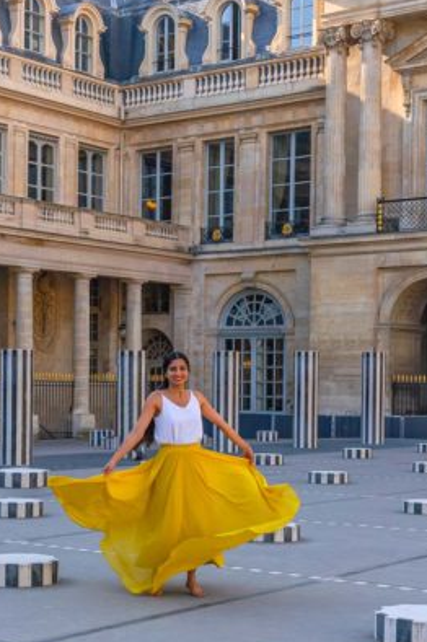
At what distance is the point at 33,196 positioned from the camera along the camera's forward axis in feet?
133

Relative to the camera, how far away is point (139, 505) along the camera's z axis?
9.56 metres

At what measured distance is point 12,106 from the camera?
1554 inches

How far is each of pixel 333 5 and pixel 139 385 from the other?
1696 centimetres

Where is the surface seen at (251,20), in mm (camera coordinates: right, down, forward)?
(1205, -9456, 42911)

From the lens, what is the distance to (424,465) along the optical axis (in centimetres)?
2392

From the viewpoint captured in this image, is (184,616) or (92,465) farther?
(92,465)

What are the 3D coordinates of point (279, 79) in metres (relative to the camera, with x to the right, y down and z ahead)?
(2.00, -7.35, 41.48)

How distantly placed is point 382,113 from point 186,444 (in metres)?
30.6

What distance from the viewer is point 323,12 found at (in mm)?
39890

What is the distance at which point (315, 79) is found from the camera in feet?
133

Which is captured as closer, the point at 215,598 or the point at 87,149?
the point at 215,598

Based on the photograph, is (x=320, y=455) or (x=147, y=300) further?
(x=147, y=300)

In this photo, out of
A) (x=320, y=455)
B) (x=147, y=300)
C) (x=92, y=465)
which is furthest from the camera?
(x=147, y=300)

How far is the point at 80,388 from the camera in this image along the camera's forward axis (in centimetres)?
3869

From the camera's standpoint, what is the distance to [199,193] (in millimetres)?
43342

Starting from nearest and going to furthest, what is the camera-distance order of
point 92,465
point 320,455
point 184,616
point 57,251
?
point 184,616 < point 92,465 < point 320,455 < point 57,251

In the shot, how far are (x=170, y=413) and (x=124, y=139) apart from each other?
116 ft

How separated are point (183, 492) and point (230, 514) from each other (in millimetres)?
383

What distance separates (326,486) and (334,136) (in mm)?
20221

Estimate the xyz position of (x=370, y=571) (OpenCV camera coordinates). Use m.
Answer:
(1.32, 2.10, 11.58)

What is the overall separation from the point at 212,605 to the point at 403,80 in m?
31.1

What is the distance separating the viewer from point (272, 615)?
9.27 metres
